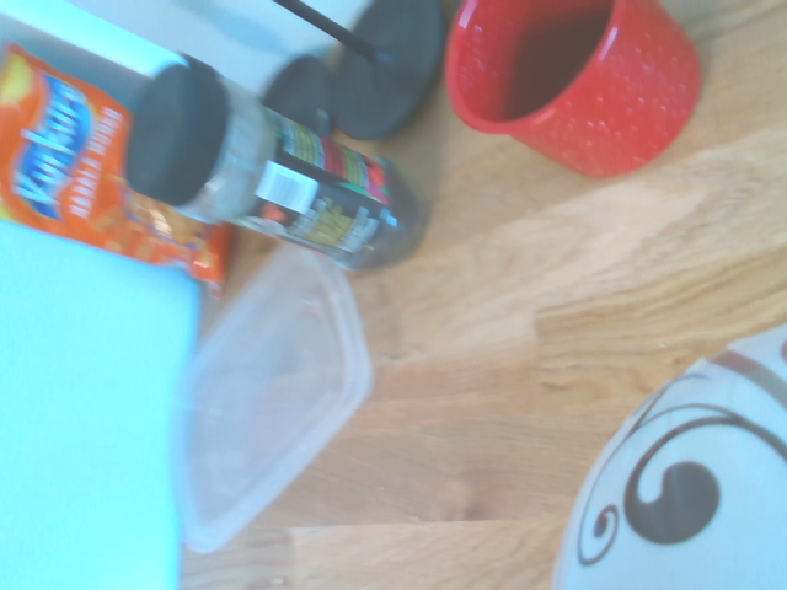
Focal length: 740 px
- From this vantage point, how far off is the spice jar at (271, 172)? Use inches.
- It's 14.9 inches away.
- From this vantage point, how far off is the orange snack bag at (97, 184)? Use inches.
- It's 23.2 inches away.
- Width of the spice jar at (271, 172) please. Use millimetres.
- Around 61 millimetres across.
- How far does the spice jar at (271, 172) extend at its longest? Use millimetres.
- Approximately 171 millimetres.
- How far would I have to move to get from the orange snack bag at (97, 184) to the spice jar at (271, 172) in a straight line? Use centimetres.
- It comes to 27.3 centimetres.
